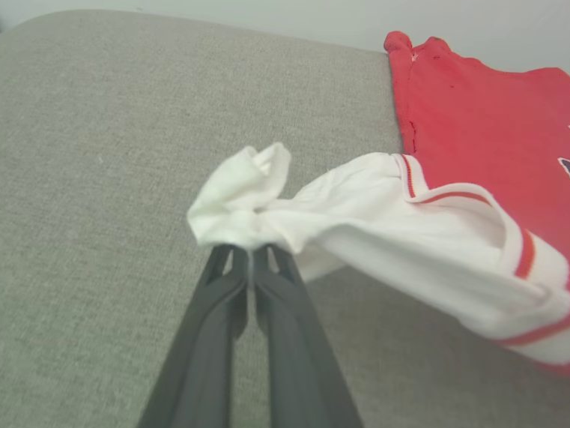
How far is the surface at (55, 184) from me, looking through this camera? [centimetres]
~19.9 cm
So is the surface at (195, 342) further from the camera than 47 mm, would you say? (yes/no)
yes
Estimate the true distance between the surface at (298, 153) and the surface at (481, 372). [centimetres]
~15.4 cm
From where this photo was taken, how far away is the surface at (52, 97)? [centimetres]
~25.3 cm
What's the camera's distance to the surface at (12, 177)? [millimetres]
~199 mm
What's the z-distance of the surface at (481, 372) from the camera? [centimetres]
~16.6 cm
